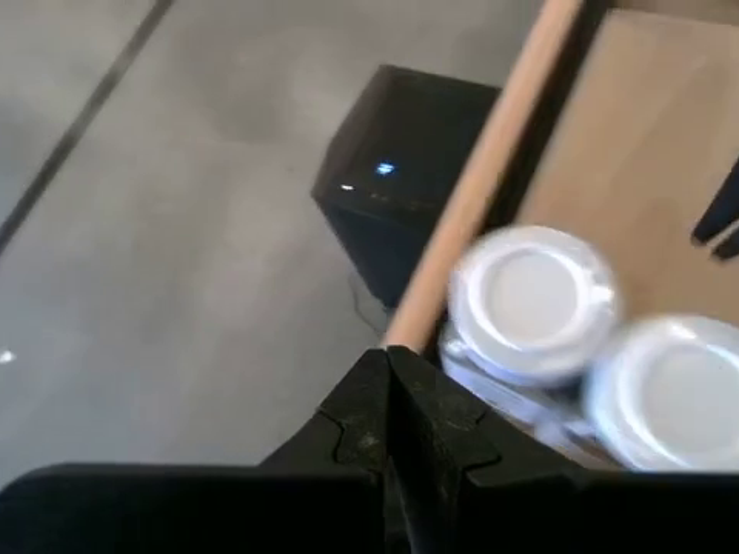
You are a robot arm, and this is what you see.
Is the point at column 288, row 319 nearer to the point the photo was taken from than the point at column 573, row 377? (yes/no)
No.
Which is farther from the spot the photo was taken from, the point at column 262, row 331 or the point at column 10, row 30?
The point at column 10, row 30.
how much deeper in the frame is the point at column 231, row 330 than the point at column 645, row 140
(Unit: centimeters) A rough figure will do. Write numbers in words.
Ninety-four centimetres.
